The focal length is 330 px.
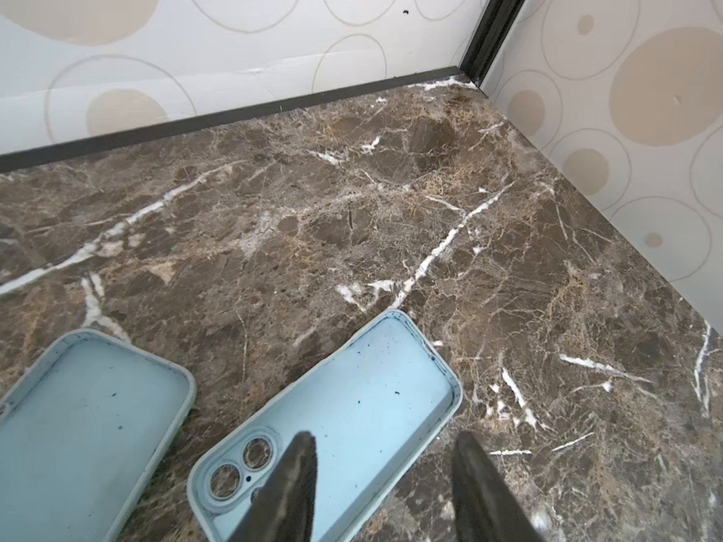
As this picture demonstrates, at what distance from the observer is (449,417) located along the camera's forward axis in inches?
8.07

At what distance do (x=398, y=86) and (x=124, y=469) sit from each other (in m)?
0.39

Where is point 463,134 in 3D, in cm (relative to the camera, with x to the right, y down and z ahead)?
(11.3, -14.0, 35.8)

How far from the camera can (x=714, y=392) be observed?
26.8 centimetres

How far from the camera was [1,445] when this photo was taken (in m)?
0.17

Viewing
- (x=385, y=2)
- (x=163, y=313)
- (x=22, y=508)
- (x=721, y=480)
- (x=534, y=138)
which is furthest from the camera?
(x=534, y=138)

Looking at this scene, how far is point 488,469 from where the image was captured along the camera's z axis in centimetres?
7.7

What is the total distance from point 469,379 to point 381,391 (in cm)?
6.4

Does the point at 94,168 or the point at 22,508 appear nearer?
the point at 22,508

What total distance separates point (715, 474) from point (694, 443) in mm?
21

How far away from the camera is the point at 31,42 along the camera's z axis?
224 mm

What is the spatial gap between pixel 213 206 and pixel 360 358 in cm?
14.7

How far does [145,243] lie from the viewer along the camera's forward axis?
0.23m

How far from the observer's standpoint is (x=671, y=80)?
12.42 inches

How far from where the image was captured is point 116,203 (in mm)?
234

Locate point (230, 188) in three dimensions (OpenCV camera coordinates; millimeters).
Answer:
(-99, -59, 261)

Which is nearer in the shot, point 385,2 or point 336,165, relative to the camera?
point 336,165

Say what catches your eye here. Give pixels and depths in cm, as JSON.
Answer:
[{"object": "light blue phone case", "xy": [375, 377], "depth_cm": 21.5}]
